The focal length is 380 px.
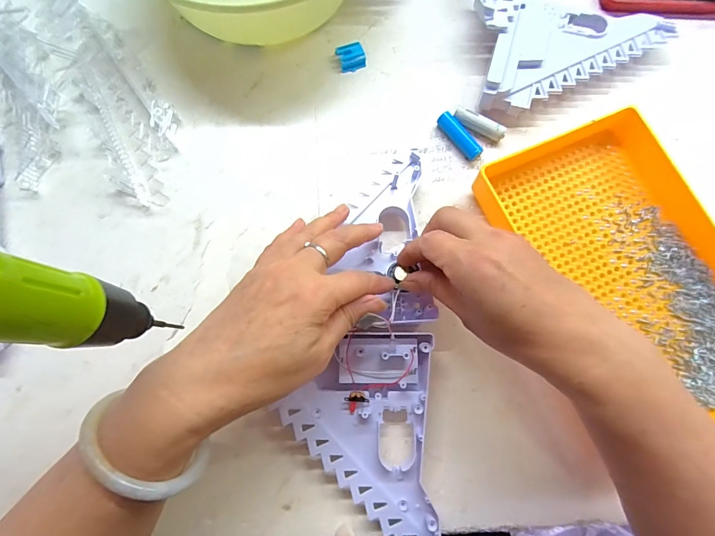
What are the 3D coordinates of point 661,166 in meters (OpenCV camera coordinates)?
(0.250, -0.084, 0.313)

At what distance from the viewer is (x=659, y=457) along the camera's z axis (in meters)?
0.193

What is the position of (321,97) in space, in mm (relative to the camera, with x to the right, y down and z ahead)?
(-33, -161, 358)

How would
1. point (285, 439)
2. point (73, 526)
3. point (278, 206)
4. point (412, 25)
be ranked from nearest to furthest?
point (73, 526) → point (285, 439) → point (278, 206) → point (412, 25)

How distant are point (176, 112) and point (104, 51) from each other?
9.1 cm

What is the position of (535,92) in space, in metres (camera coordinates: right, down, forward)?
(0.158, -0.156, 0.337)

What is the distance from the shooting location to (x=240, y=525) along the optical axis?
0.279 meters

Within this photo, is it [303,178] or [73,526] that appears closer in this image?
[73,526]

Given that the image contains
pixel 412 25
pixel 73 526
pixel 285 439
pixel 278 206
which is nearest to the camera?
pixel 73 526

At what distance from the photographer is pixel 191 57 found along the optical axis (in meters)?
0.361

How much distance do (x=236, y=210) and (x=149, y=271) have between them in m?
0.088

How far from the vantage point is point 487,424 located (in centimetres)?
30.0

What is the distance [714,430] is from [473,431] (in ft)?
0.479

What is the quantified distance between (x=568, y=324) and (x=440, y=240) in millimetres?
86

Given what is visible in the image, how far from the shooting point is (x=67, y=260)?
1.038 feet

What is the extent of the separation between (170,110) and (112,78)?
2.46 inches

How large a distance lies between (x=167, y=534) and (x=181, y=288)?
18.1 cm

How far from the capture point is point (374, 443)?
281mm

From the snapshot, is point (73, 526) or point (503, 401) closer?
point (73, 526)

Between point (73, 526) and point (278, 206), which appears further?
point (278, 206)

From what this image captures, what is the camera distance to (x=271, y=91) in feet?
1.182

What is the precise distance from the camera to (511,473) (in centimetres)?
29.2

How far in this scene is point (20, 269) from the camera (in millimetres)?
134
